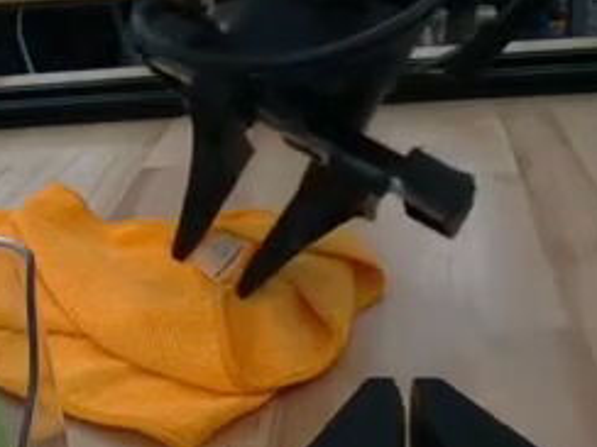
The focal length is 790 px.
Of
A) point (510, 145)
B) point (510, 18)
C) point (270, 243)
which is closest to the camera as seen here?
point (270, 243)

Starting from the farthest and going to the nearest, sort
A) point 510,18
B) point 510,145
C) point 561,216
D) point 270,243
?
point 510,18
point 510,145
point 561,216
point 270,243

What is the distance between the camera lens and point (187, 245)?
379 mm

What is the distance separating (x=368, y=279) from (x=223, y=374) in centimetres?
10.3

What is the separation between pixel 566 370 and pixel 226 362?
0.150 metres

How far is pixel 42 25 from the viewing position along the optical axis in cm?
219.8

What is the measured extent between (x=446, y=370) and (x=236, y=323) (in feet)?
0.319

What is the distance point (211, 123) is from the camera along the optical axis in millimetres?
368

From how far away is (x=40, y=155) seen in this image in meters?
0.658

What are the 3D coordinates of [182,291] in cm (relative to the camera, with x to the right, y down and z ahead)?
(-5.5, 3.4, 38.6)

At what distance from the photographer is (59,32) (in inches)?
87.25

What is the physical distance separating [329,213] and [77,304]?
13.7cm

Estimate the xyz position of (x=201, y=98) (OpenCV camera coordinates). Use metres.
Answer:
(-0.043, -0.055, 0.364)

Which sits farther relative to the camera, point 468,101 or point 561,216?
point 468,101

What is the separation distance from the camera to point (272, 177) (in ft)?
1.883

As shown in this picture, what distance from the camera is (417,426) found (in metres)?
0.094

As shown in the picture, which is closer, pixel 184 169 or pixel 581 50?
pixel 184 169

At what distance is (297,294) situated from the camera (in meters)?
0.383

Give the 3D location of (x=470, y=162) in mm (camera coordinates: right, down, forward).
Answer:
(122, -43, 558)

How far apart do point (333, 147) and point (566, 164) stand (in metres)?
0.253

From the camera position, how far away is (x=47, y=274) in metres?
0.422

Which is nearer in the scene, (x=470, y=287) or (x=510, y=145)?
(x=470, y=287)

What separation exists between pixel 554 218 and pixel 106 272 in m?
0.260
